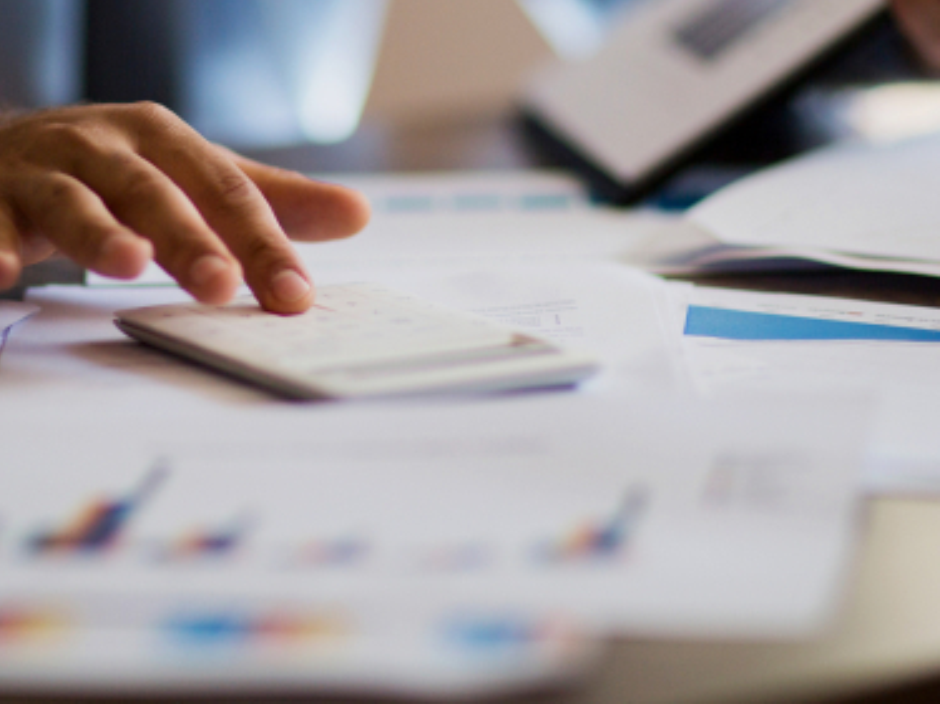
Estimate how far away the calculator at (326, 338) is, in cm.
109.6
